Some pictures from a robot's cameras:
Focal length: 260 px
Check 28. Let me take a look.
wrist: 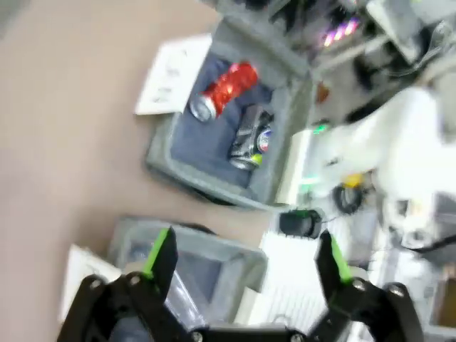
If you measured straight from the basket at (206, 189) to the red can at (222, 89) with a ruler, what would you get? 17.6 centimeters
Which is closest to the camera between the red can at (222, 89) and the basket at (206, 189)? The basket
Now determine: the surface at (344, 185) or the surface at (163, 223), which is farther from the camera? The surface at (344, 185)
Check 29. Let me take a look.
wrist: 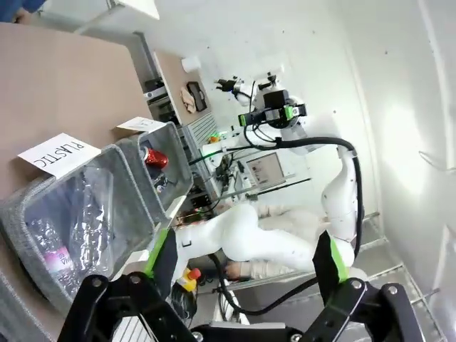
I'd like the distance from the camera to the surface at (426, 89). 170.6 centimeters
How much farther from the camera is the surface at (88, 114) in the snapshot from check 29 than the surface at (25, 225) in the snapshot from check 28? 26.9 centimeters
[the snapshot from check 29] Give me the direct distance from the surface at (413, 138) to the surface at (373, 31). 121.4 centimeters
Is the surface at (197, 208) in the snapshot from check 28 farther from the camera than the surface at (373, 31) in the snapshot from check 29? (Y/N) N
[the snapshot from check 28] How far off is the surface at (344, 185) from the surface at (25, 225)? 82.4 centimeters
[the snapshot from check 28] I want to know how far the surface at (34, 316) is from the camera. 27.3 centimeters
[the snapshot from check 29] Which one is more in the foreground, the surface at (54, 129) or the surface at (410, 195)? The surface at (54, 129)
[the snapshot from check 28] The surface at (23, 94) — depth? 29.4 centimeters
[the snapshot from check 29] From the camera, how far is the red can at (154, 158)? 74.4 centimeters
